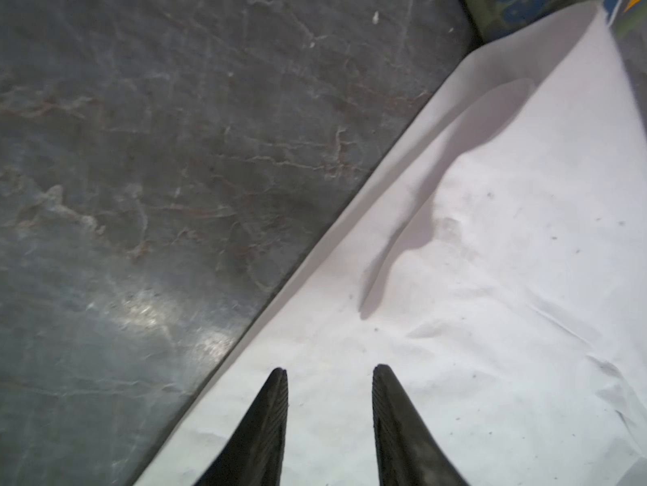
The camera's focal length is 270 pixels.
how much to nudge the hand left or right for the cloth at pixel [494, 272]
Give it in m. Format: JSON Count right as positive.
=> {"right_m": 0.087}
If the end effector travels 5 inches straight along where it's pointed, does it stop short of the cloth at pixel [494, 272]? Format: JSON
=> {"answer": false}
